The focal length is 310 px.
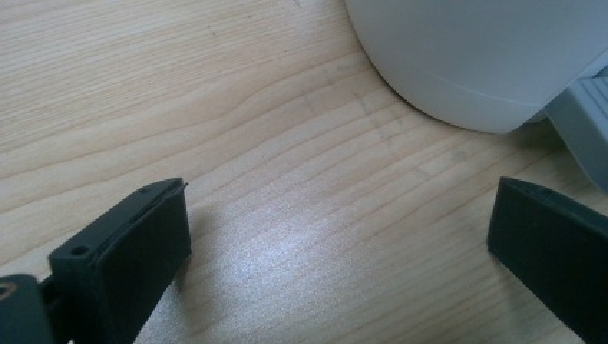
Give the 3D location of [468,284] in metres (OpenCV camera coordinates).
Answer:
(0.049, 0.034, 0.092)

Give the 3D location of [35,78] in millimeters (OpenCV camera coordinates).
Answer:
(-113, -40, 130)

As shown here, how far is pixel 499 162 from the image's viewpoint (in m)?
0.109

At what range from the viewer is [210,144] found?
0.376 ft

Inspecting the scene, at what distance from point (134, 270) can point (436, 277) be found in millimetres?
81

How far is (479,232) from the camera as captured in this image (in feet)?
0.324

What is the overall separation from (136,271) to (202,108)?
0.244 feet

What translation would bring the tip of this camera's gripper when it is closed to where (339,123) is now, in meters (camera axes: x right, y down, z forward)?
(0.004, -0.026, 0.004)

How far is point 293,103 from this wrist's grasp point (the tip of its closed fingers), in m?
0.038

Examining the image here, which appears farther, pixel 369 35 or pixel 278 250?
pixel 369 35

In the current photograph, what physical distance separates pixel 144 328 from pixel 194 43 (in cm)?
11.3

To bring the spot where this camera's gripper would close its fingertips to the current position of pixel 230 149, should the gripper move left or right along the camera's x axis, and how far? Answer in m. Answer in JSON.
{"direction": "left", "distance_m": 0.037}

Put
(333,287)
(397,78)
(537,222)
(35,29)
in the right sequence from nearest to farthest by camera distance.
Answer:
(537,222)
(333,287)
(397,78)
(35,29)

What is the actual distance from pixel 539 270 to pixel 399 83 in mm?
74

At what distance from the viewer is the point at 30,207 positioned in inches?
4.14

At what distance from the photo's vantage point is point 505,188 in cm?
7.9

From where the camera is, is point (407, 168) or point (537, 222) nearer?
point (537, 222)

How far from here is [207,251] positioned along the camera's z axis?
9.8 centimetres

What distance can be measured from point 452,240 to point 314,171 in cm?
5.0

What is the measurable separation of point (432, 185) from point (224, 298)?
0.076 meters

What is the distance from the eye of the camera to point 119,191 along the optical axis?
107mm

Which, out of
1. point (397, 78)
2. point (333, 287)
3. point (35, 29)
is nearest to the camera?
point (333, 287)

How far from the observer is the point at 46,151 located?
115 millimetres

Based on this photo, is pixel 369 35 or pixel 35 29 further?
pixel 35 29

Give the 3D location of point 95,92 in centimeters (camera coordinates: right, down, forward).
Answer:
(-8.5, -3.3, 12.6)

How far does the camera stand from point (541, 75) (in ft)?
0.276

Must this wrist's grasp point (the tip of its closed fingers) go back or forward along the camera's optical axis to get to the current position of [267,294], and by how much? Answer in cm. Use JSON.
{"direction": "back", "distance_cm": 2.1}
